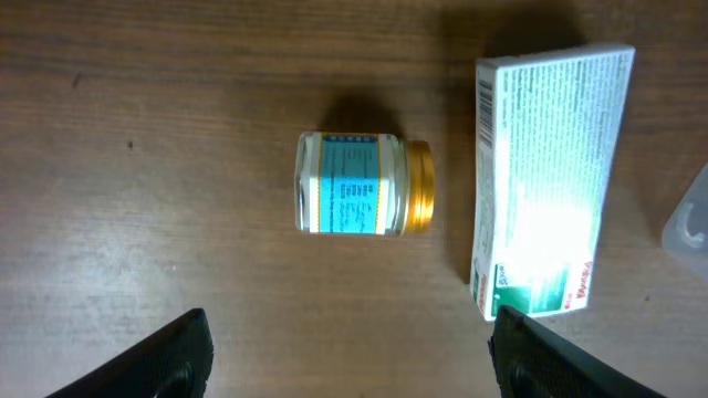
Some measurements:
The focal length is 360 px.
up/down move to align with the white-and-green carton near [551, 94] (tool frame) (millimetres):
49 up
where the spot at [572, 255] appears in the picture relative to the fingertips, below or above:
above
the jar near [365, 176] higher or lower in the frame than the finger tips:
higher
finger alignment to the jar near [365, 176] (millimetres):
4 right, 23 up
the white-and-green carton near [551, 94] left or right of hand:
right
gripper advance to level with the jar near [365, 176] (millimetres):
48
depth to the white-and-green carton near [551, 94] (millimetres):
130
